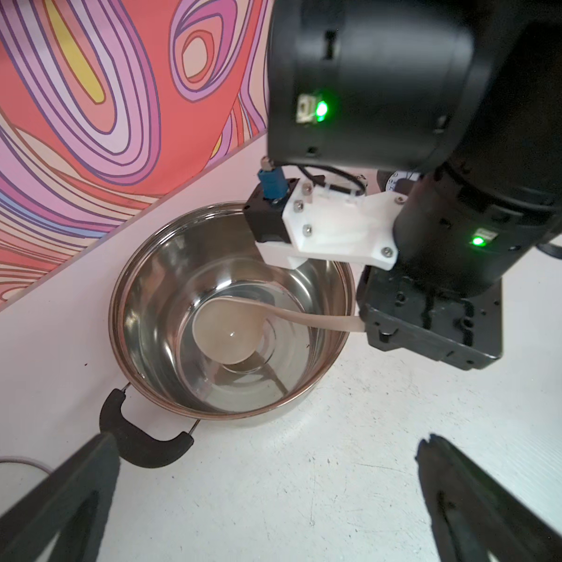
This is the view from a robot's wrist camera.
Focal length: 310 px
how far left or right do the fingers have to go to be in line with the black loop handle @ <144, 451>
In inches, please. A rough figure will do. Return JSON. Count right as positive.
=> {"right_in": -4}
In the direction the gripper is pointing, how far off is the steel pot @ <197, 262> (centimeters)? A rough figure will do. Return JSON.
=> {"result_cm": 32}
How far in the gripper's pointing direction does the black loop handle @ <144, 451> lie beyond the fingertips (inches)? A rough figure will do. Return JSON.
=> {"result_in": 4}
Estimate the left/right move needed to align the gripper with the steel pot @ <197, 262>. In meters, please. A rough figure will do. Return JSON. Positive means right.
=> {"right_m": -0.10}
